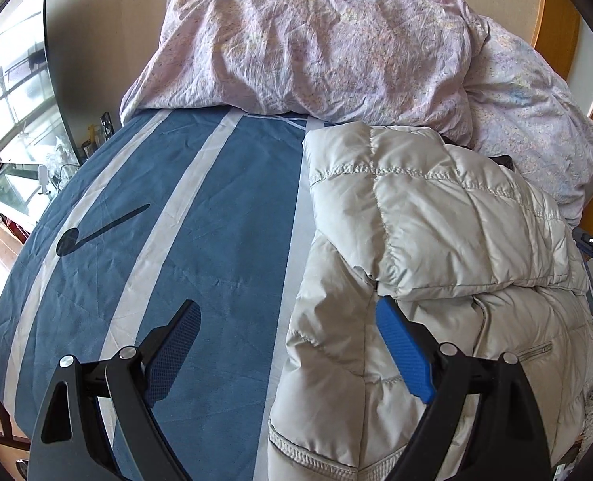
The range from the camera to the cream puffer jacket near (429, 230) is 0.164 m.
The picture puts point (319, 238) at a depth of 0.186 m.
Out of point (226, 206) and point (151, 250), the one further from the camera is point (226, 206).
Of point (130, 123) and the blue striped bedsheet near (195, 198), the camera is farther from point (130, 123).
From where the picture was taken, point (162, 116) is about 0.326 m away.
